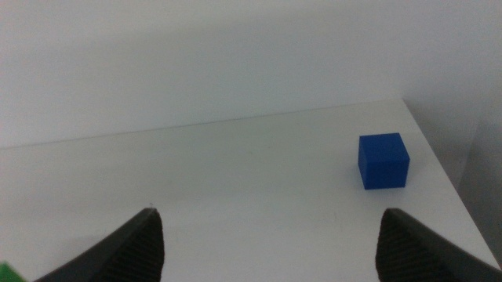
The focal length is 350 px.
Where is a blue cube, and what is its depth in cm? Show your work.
Position in the image: (383, 160)
Opposite edges: (382, 134), (385, 188)
Apparent size = √((385 - 382)² + (188 - 134)²) = 54 px
Real size ≈ 7.1 cm
Depth = focal length × real size / apparent size = 350 × 7.1 / 54 = 46.0 cm
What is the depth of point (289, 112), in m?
0.634
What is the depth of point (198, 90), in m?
0.606
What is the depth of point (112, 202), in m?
0.525
